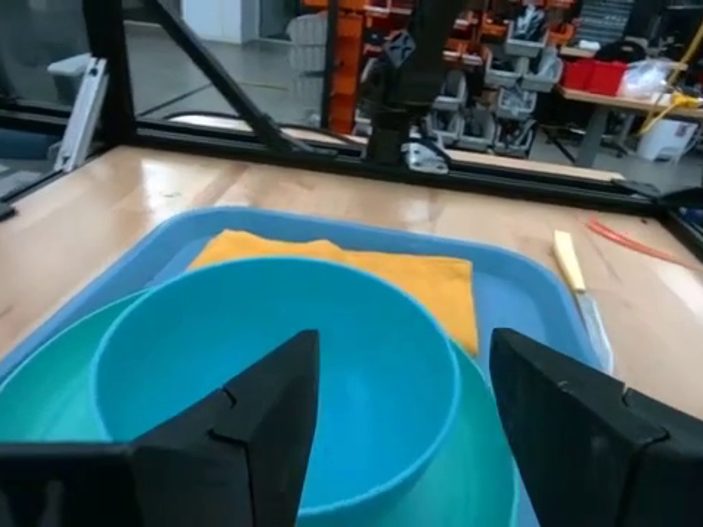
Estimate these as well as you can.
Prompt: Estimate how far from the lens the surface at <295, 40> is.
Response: 98.2 inches

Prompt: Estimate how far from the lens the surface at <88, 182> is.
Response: 20.9 inches

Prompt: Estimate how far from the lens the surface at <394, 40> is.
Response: 22.3 inches

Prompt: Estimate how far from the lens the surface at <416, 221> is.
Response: 20.7 inches

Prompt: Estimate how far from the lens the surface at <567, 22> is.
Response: 76.0 inches

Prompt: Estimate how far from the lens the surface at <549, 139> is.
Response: 147.1 inches

